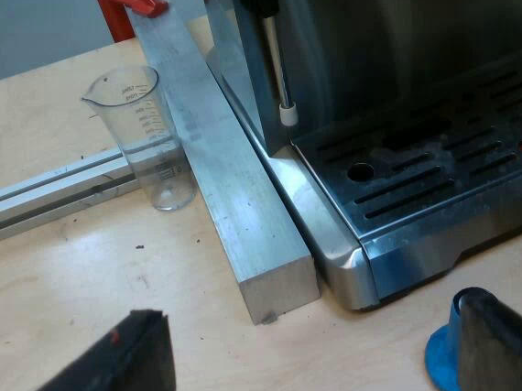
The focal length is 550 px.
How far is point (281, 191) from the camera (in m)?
0.41
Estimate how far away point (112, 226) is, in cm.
47.9
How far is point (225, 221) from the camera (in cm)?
39.1
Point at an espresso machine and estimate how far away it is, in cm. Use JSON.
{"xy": [412, 43], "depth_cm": 41.6}
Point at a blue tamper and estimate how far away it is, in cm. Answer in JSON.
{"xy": [441, 351], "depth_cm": 34.0}
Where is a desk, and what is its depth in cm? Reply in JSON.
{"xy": [92, 264], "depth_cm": 45.3}
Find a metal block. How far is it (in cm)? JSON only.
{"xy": [230, 200], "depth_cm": 40.4}
